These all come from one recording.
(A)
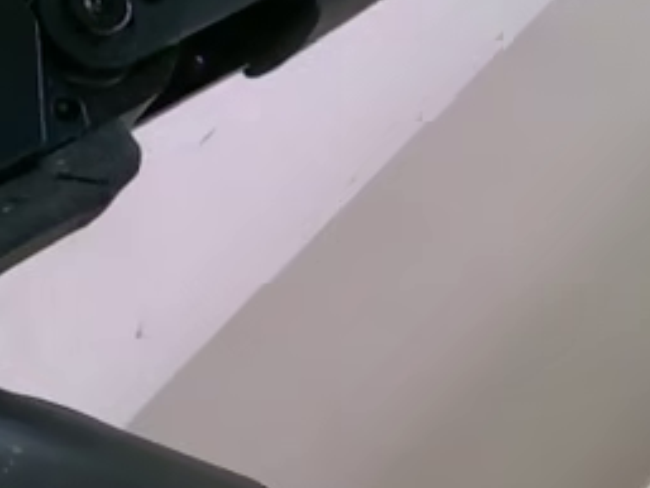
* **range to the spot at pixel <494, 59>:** 29.0 in.
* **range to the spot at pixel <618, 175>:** 28.4 in.
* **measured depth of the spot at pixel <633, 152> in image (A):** 28.7 in.
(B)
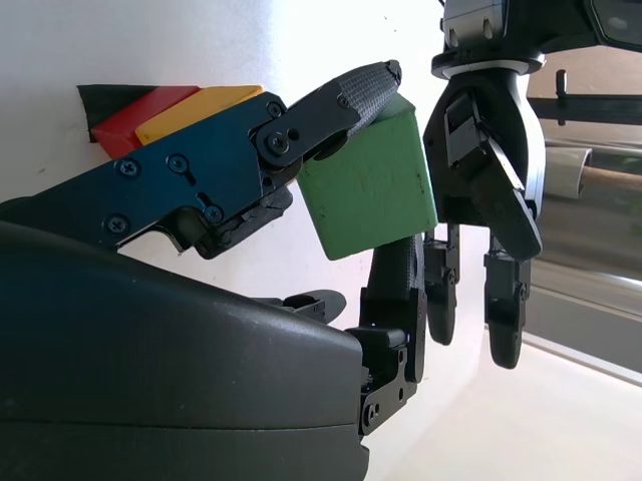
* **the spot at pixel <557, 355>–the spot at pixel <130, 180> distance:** 42.0 in.
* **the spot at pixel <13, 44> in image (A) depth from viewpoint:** 3.3 in.
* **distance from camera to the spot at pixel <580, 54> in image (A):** 29.3 in.
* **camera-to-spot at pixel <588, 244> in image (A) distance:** 27.7 in.
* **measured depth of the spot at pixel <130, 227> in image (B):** 2.9 in.
